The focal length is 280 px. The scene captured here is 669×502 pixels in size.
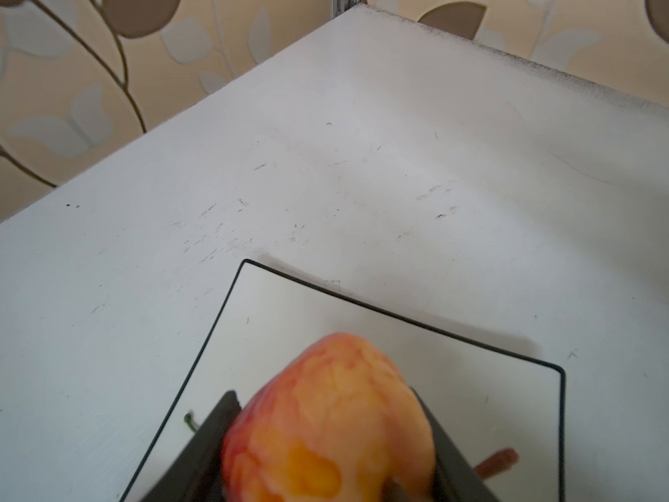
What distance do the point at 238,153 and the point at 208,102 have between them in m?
0.107

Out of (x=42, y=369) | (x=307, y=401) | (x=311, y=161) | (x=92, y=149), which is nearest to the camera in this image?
(x=307, y=401)

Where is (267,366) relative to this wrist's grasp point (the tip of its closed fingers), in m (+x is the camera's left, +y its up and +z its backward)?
(0.039, -0.024, -0.093)

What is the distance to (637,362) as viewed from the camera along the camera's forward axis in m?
0.197

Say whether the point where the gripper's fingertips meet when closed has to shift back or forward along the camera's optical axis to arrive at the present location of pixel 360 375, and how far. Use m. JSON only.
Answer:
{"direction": "back", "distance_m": 0.026}

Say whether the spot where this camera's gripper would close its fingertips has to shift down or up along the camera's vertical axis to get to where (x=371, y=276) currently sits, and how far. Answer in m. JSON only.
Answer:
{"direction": "up", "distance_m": 0.030}

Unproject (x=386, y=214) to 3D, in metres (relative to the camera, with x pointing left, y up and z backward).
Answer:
(-0.047, 0.031, -0.256)

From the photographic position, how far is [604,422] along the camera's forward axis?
0.181 metres

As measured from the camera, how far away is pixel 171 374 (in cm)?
19.3

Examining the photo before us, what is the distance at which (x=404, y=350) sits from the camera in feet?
0.631

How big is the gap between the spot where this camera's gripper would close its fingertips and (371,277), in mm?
139

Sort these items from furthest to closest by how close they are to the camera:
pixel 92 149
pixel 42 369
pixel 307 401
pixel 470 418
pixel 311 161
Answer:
1. pixel 92 149
2. pixel 311 161
3. pixel 42 369
4. pixel 470 418
5. pixel 307 401

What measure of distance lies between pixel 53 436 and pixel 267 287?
0.163 m

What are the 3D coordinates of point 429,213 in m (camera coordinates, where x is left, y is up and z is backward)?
(-0.084, 0.031, -0.256)

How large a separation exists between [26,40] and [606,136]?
587 mm

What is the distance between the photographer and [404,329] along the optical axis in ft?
0.652

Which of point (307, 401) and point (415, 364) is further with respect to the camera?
point (415, 364)

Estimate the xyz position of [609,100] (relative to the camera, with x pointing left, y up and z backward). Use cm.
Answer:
(-30.6, 15.8, -32.9)

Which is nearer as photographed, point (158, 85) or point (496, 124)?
point (496, 124)

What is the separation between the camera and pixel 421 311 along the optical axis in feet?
0.700

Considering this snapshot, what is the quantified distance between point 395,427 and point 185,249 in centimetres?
23.2

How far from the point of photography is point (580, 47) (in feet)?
1.173

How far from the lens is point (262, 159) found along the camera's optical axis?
0.963 feet

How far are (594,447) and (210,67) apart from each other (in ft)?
1.795

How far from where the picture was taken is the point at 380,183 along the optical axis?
27.4 centimetres

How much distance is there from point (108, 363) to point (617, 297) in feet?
1.222

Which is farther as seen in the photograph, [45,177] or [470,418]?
[45,177]
